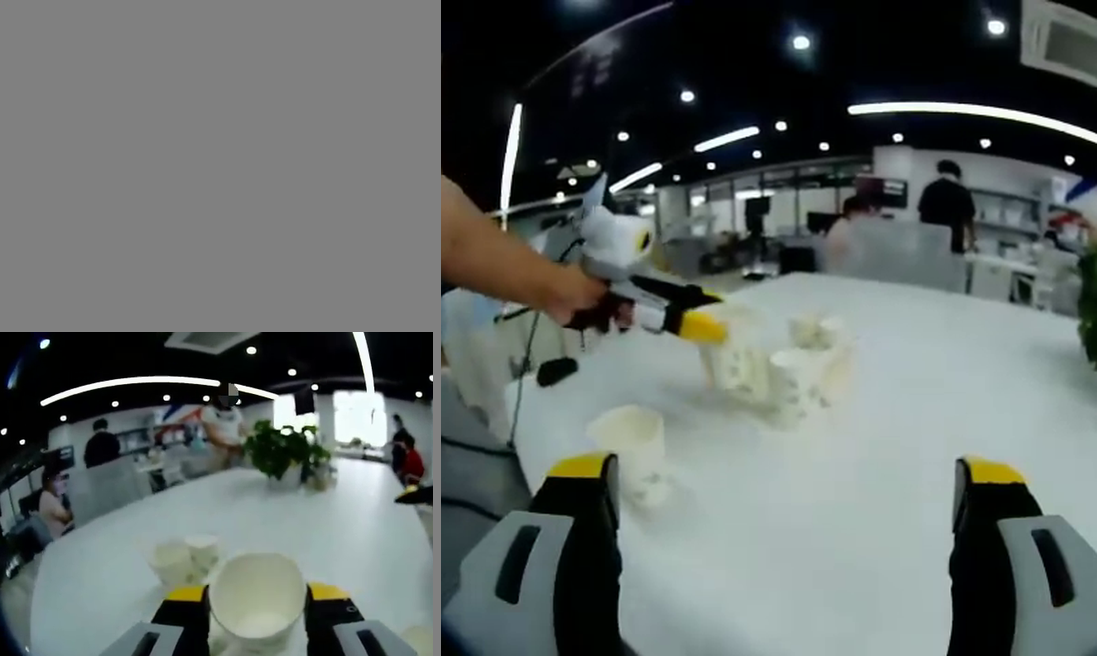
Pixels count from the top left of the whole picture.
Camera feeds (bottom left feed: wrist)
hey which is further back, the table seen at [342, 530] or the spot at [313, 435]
the spot at [313, 435]
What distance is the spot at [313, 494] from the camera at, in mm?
622mm
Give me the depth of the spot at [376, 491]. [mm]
544mm
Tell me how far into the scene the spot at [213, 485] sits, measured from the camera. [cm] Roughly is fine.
97cm
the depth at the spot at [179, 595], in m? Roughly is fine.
0.09m
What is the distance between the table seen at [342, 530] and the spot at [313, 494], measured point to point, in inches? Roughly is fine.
11in
